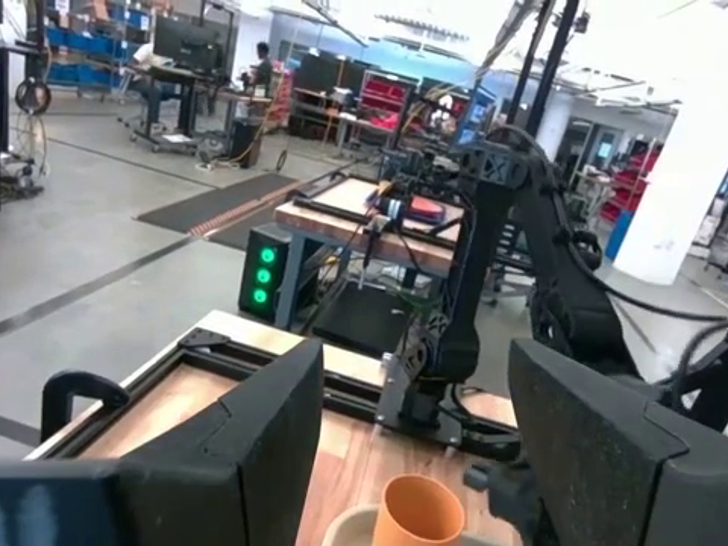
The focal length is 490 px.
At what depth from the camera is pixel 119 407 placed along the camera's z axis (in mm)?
597

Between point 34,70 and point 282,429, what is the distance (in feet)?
14.785

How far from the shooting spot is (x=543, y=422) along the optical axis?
0.087 m

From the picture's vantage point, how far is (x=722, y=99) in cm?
427.3

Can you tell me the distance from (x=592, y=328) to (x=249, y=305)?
7.632 ft

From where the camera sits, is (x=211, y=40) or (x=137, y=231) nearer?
(x=137, y=231)

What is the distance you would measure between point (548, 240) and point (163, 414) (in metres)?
0.509

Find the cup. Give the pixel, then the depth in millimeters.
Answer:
(419,517), 462 millimeters

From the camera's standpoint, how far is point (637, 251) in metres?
4.803

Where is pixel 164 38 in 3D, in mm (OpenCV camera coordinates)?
(-2003, -2357, 4977)

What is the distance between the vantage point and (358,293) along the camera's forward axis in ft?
8.436

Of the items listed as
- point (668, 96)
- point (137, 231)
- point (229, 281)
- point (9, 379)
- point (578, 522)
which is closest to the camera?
point (578, 522)

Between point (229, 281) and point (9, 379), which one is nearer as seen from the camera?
point (9, 379)

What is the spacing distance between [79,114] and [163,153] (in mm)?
1532

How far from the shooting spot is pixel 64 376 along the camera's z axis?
23.04 inches

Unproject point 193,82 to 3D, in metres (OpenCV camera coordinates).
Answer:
(-1.791, -2.002, 5.207)

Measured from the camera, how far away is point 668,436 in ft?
0.205

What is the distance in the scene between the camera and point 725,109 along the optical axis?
14.034ft
